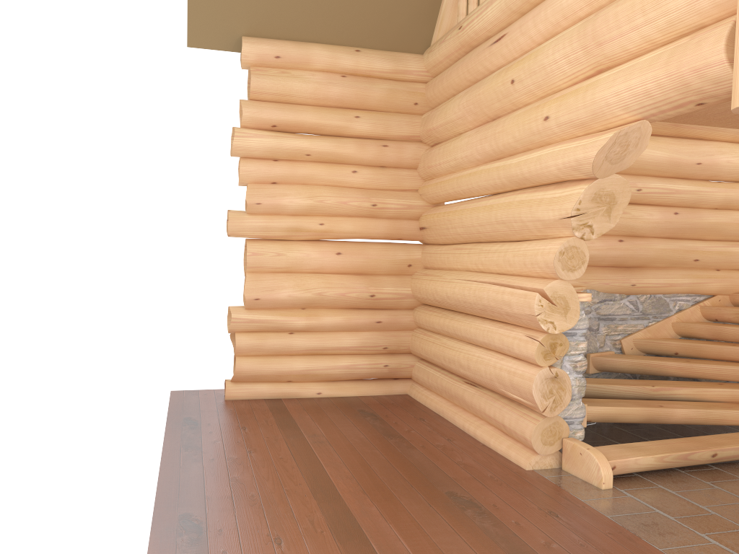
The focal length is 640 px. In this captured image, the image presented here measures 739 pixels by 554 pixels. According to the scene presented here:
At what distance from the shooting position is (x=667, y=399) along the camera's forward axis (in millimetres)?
6365

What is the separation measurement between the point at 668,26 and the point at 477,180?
110 inches

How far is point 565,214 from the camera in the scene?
16.9 feet

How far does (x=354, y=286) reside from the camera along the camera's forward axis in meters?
8.05

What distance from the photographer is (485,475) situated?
17.3ft

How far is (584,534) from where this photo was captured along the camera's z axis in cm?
418

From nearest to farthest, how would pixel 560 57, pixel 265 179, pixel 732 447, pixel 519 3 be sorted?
pixel 560 57, pixel 732 447, pixel 519 3, pixel 265 179

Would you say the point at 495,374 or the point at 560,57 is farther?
the point at 495,374

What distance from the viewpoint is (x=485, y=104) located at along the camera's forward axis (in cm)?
644

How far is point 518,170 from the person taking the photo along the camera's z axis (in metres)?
5.75

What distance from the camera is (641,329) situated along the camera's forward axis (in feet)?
23.7

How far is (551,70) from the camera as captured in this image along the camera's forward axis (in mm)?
5245

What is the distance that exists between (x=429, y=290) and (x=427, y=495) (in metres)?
3.14

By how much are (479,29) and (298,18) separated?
226 centimetres

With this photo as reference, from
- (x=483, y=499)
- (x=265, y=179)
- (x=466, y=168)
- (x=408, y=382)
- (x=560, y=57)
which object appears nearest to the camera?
(x=483, y=499)

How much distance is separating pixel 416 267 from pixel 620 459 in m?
3.85

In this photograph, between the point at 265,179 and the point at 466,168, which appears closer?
the point at 466,168

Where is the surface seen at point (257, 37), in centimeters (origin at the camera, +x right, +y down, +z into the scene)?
(-135, -288, 769)

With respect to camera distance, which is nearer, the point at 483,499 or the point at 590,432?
the point at 483,499

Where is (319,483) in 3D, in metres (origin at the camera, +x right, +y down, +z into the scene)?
(-0.39, 1.62, 5.00)

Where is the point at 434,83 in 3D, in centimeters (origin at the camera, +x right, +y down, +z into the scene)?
(80, -238, 787)

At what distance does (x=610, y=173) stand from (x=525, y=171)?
3.07 feet

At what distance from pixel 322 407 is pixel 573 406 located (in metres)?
3.05
